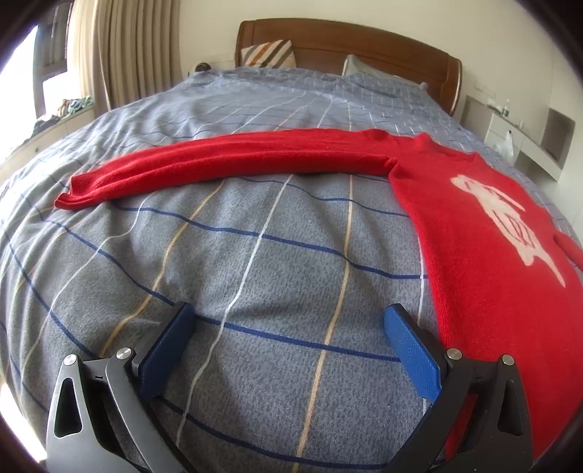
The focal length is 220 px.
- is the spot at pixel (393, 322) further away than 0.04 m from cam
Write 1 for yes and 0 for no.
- 1
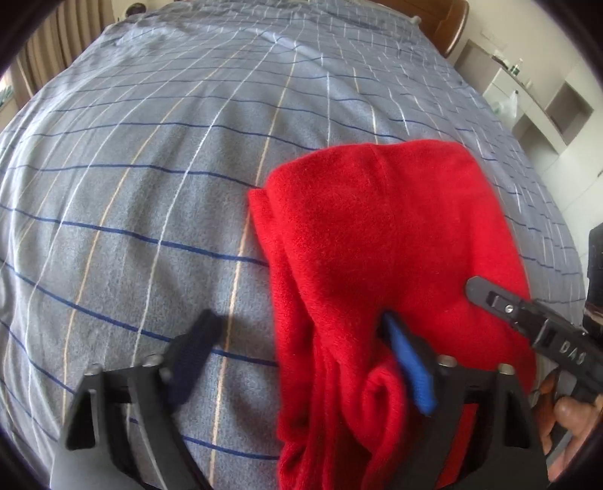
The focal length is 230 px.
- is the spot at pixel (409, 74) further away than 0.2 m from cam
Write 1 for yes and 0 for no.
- 1
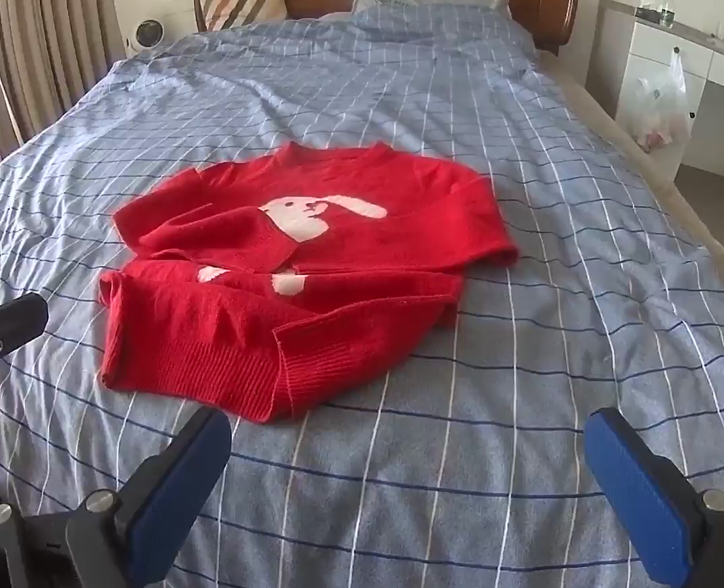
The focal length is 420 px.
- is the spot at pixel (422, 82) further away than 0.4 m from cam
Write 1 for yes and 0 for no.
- 1
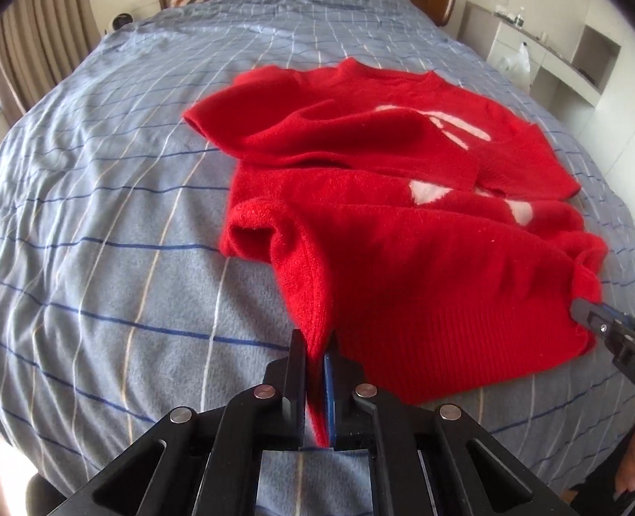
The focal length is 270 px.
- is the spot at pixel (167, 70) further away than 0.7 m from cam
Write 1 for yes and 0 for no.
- 0
